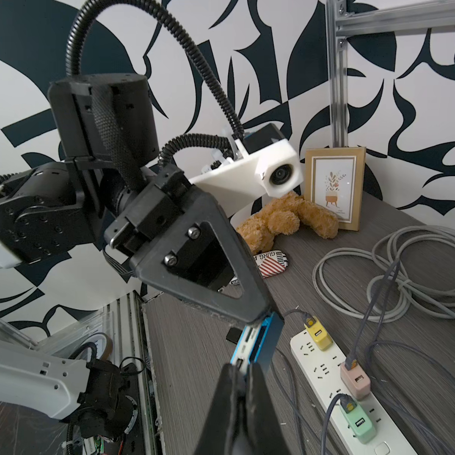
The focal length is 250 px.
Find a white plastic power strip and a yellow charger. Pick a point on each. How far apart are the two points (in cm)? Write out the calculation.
White plastic power strip: pixel (319, 362), depth ≈ 44.2 cm
Yellow charger: pixel (319, 334), depth ≈ 42.6 cm
Offset across the image ≈ 5.2 cm
Depth offset = 44.2 − 42.6 = 1.6 cm
Total distance = √(offset across the image² + depth offset²) = √(5.2² + 1.6²) = 5.4 cm
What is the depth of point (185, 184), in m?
0.173
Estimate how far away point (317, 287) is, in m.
0.566
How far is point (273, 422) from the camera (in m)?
0.066
